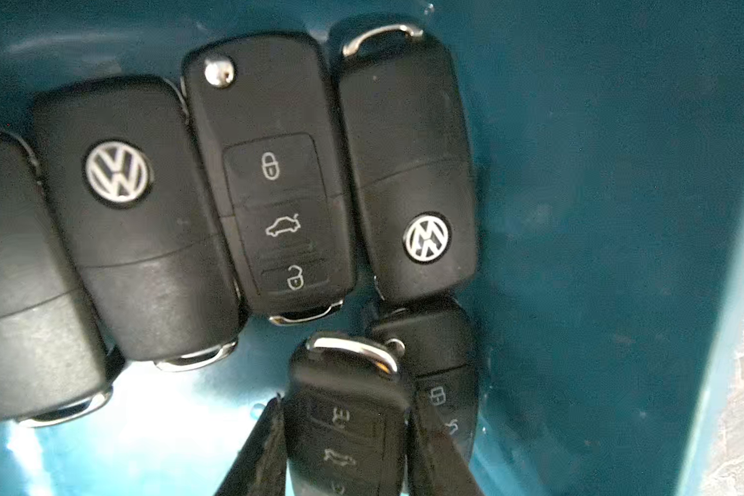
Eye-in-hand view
(1) Please estimate the fingertips' distance from the black car key located at [344, 440].
Solution: It's 1.5 cm.
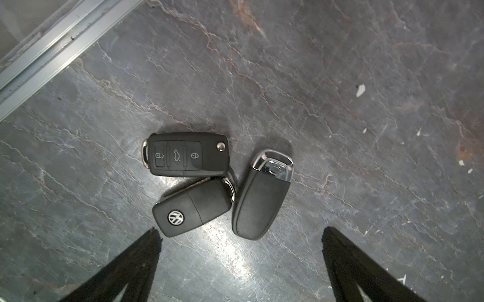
(2) Please estimate the fingertips' distance from the aluminium rail located at [51, 42].
Solution: It's 19.1 cm.
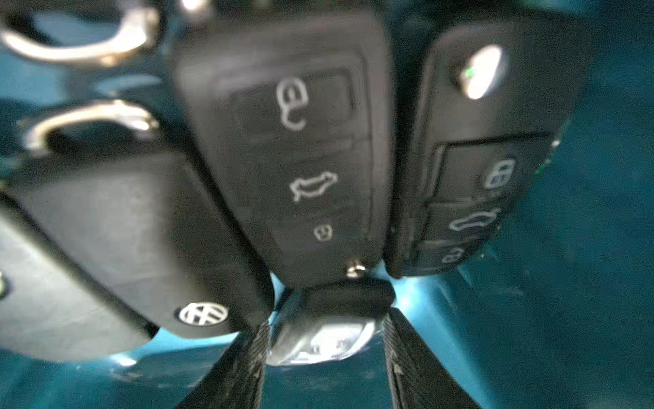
(3) Please estimate the fingertips' distance from the key located at [321, 335].
Solution: It's 2.8 cm.
